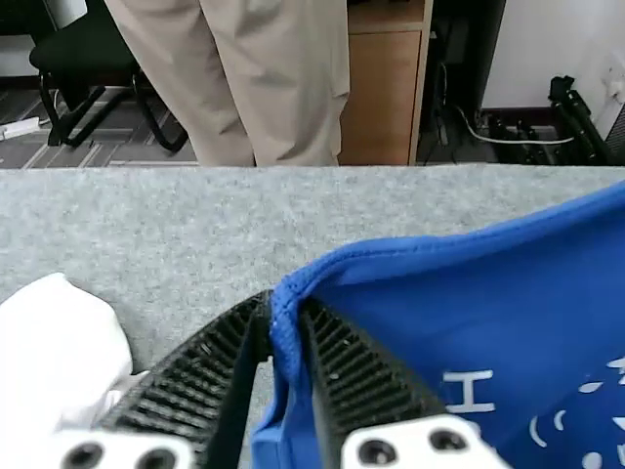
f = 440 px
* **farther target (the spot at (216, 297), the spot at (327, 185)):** The spot at (327, 185).
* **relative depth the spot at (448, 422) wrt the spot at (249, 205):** -12.7 inches.
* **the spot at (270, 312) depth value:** 4.8 inches.
